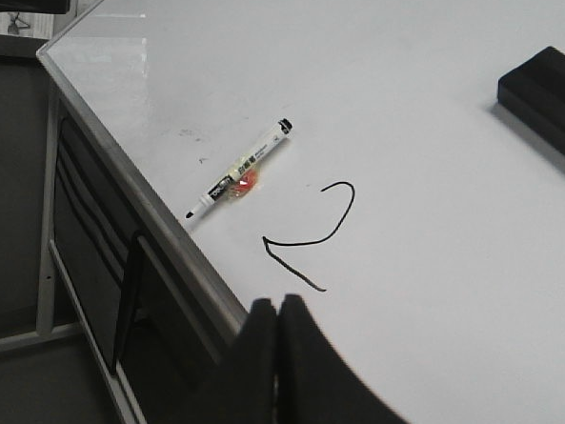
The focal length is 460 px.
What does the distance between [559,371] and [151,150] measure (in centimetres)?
47.0

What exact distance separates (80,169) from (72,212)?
0.394 ft

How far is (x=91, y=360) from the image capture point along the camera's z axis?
4.269 ft

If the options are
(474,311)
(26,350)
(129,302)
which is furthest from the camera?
(26,350)

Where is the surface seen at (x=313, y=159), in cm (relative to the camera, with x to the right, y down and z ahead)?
(3.1, -5.1, 45.3)

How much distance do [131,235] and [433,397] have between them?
0.45 meters

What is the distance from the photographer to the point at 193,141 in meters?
0.55

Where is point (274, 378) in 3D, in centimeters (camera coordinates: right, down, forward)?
(-0.1, 2.9, 8.1)

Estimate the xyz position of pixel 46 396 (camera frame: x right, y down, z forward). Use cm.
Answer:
(-61.2, 47.8, 122.8)

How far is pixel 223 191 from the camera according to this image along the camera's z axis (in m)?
0.46

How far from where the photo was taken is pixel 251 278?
0.41 metres

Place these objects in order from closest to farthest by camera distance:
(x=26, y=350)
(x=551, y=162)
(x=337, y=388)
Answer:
(x=337, y=388) < (x=551, y=162) < (x=26, y=350)

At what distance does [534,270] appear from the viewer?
0.32 m

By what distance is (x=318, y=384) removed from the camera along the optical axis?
0.08 meters

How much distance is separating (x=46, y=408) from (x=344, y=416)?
1.38 metres

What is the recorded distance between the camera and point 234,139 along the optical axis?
0.52 m

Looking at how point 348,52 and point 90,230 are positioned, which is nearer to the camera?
point 348,52

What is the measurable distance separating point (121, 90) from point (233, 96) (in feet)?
0.70

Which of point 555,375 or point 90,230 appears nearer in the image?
point 555,375

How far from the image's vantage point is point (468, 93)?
16.47 inches

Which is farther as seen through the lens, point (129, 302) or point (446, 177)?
point (129, 302)

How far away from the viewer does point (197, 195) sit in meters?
0.49

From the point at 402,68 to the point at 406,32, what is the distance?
0.05 metres
